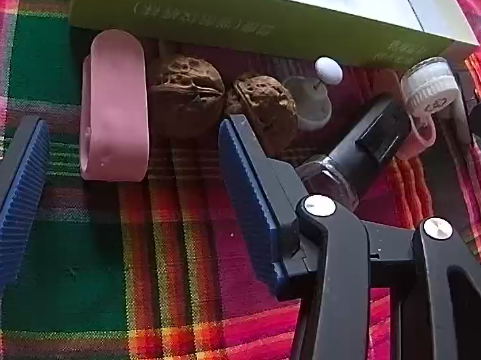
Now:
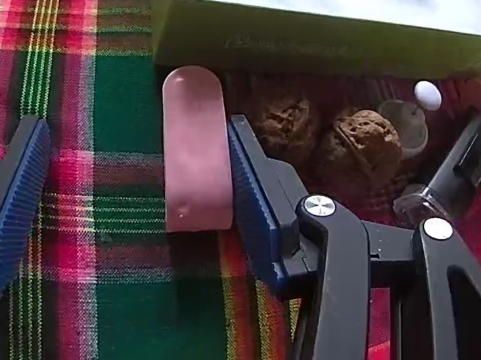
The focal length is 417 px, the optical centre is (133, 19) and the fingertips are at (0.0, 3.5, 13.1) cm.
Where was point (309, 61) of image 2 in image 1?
[217, 33]
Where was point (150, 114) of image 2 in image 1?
[62, 69]
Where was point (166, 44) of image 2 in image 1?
[77, 7]
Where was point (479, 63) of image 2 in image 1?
[394, 55]
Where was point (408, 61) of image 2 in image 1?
[316, 42]
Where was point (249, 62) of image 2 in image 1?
[159, 29]
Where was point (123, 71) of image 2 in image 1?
[40, 30]
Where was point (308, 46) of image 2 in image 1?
[215, 18]
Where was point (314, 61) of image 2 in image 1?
[222, 34]
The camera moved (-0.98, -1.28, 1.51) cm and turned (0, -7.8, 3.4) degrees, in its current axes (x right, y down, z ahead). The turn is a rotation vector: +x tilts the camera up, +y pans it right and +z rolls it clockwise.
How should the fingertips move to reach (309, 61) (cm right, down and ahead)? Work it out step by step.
In image 1: (217, 33)
Lens distortion: too large to triangulate
Estimated depth ≈ 14.3 cm
Right of the camera ≈ 6.5 cm
Down from the camera ≈ 1.5 cm
Offset = (right, down, depth) - fingertips = (6.5, 1.5, 14.3) - (0.0, 3.5, 13.1) = (6.5, -2.0, 1.2) cm
Is that point where the fingertips would close? no
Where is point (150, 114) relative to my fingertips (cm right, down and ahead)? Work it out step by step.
In image 1: (62, 69)
Lens distortion: small
With the camera's turn undone = (62, 69) rotated by (0, 7.8, -3.4) degrees = (122, 71)
Disparity in y = 71 - 114 = -43 px
Pixels from centre = 71 - 19 = 52 px
Depth = (focal length * move down - pixels from centre * move ahead) / disparity = (417 * (-1.28) - 52 * 1.51) / (-43) = (-533.76 - 78.52) / (-43) = -612.28 / (-43) = 14.2 cm
Right of the camera = (x - centre x) * depth / focal length = (150 - 133) * 14.2 / 417 = 0.6 cm
Down from the camera = (y - centre y) * depth / focal length = (114 - 19) * 14.2 / 417 = 3.2 cm
Offset = (right, down, depth) - fingertips = (0.6, 3.2, 14.2) - (0.0, 3.5, 13.1) = (0.6, -0.3, 1.1) cm
Is that point where the fingertips would close? maybe
